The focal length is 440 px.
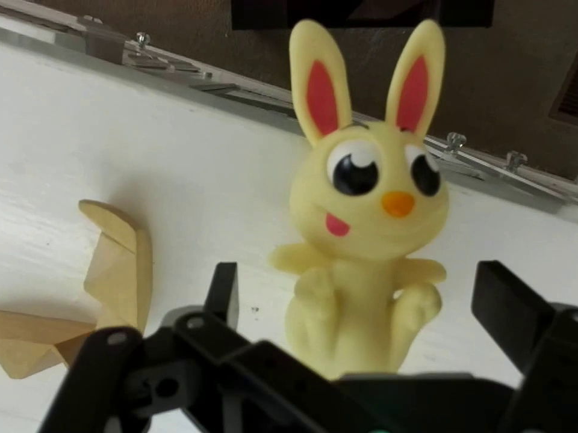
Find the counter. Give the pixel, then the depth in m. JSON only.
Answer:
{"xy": [7, 150], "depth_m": 0.183}

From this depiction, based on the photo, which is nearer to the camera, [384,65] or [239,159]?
[239,159]

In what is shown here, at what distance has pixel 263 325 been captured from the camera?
0.208m

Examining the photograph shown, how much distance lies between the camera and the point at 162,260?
199 mm

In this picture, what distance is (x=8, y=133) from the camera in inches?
7.12

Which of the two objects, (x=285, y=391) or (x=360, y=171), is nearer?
(x=285, y=391)

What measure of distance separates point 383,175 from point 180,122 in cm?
8.7

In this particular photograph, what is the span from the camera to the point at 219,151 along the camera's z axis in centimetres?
18.2

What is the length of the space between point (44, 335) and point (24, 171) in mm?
75

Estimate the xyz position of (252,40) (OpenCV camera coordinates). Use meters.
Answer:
(-0.093, -0.447, 1.121)

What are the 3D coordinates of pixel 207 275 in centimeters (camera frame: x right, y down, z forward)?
(-3.7, 2.7, 20.1)

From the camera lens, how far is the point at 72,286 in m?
0.204

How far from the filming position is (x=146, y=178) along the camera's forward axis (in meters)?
0.186

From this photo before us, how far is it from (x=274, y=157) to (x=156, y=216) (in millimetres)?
58

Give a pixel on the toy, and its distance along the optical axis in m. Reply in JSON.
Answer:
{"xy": [369, 211], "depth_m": 0.139}

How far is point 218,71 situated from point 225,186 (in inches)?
38.62

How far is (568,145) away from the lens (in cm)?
123.4

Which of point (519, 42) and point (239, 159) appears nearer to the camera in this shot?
point (239, 159)

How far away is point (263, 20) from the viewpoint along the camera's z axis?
1.029m
